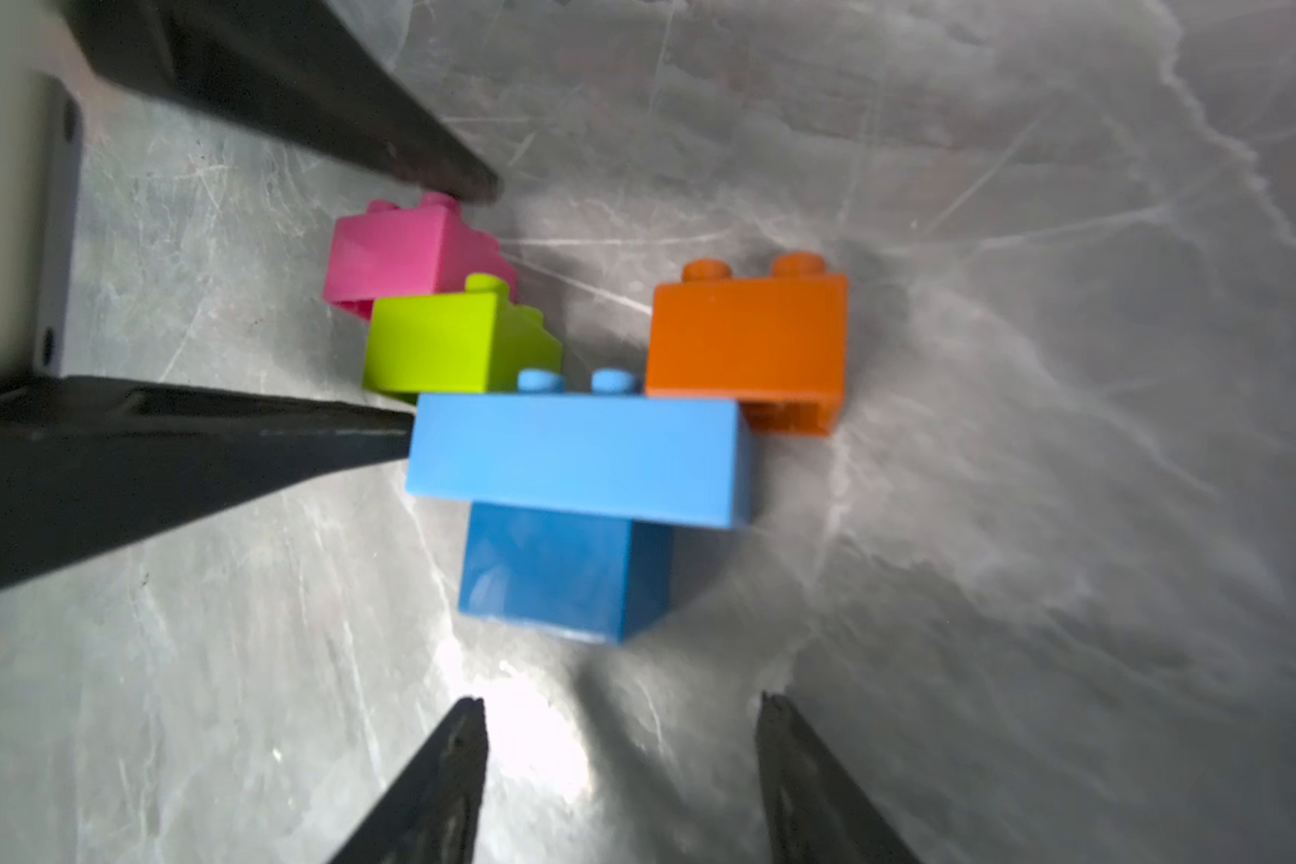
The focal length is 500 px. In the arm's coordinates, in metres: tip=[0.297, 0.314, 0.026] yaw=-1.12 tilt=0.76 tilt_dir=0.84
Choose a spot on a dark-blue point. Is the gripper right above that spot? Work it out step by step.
Dark-blue point: pixel (557, 568)
Going straight down, the gripper lands at: (630, 707)
Error right in the picture: about -0.003 m
Error up in the picture: about 0.027 m
Picture right, in the arm's axes = (cos(yaw), sin(yaw)) = (cos(-1.12), sin(-1.12)) = (0.436, -0.900)
Picture up, in the arm's axes = (-sin(yaw), cos(yaw)) = (0.900, 0.436)
Move = error right * picture right + error up * picture up = -0.003 * (0.436, -0.900) + 0.027 * (0.900, 0.436) = (0.023, 0.014) m
Target = tip + move = (0.297, 0.314) + (0.023, 0.014) = (0.320, 0.328) m
Length of the move = sqrt(0.023^2 + 0.014^2) = 0.027 m
Lined up (within 0.02 m)? 0.027 >= 0.02, so no
